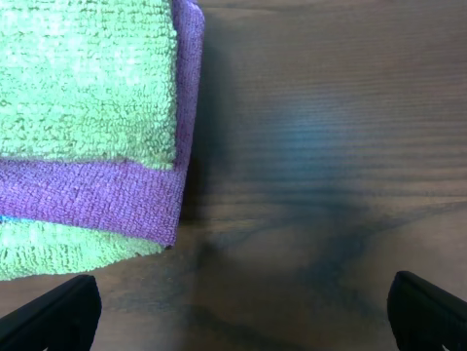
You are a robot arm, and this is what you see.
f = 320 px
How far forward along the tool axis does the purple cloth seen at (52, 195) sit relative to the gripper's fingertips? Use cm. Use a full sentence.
Projected onto the approach axis, the distance from the fingertips to the purple cloth seen at (52, 195) comes to 3.7 cm.
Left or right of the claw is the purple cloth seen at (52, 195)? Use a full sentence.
To center on the purple cloth seen at (52, 195), the arm must translate left.
